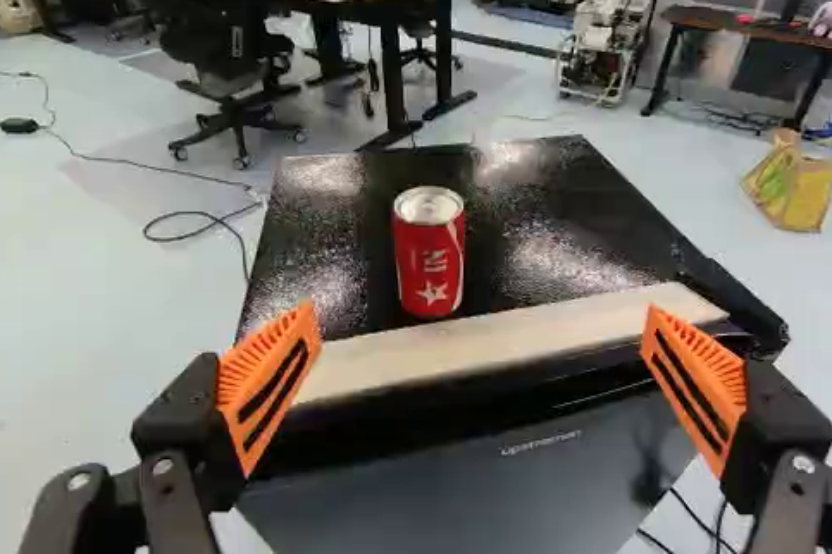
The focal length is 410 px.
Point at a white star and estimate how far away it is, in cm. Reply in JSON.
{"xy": [434, 293], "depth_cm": 35.1}
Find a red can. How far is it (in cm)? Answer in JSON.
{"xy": [426, 224], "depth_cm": 31.3}
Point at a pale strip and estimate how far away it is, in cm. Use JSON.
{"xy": [372, 362], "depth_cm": 32.6}
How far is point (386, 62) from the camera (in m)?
2.138
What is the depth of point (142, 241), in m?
1.562
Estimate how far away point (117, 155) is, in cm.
206.7
